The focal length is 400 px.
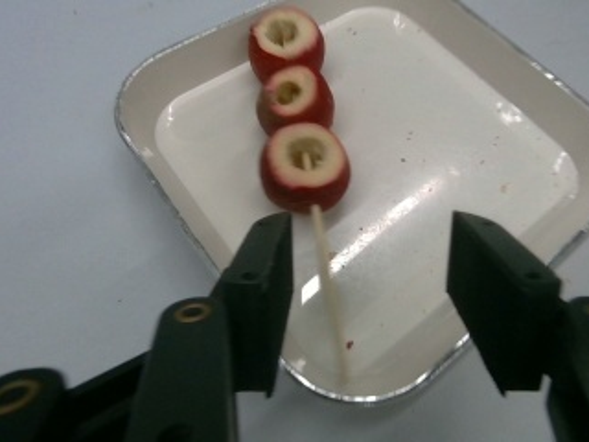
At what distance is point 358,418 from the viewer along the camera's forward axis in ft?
0.391

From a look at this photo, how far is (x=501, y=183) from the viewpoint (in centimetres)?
15.0

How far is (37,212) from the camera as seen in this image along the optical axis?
15.2 centimetres

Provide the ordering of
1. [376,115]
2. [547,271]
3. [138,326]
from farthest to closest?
1. [376,115]
2. [138,326]
3. [547,271]

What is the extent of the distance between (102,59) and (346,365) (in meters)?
0.165

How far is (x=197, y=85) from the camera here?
173 millimetres

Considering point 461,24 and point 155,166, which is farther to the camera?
point 461,24

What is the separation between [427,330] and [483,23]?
13.3cm

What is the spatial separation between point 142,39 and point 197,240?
0.115m

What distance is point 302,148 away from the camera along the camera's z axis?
0.137 meters

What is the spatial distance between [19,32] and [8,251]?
0.359ft

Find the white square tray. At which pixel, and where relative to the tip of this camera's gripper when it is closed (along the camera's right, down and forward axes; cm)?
[531,102], offset (8.0, -5.8, 4.8)

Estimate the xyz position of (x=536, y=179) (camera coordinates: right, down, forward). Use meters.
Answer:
(0.096, -0.016, 0.150)

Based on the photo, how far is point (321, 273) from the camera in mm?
136

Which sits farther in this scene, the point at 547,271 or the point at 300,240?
the point at 300,240

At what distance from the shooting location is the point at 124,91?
150 mm

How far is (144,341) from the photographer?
0.131 metres

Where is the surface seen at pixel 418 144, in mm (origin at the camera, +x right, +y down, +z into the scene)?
(50, -31, 158)
